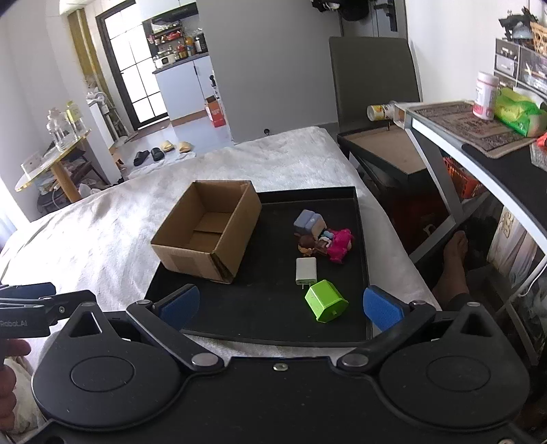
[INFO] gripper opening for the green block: 5 cm
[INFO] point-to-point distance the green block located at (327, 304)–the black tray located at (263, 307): 13 cm
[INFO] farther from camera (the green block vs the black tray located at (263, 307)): the black tray
